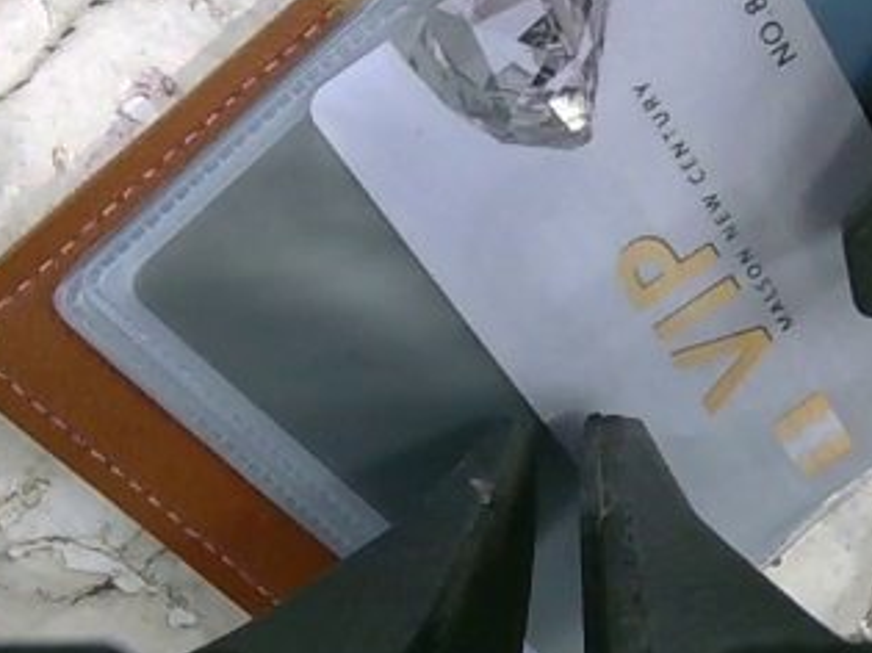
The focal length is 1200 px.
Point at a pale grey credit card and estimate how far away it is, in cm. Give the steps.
Position in the image: (602, 139)
Endpoints: (493, 356), (850, 95)
Size in pixels = √((850 - 493)² + (356 - 95)²) = 442 px
Physical size ≈ 5.6 cm
Distance = focal length · physical size / size in pixels = 1200 · 5.6 / 442 = 15.2 cm
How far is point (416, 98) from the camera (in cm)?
13.5
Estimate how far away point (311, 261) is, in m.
0.138
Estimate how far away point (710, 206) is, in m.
0.150
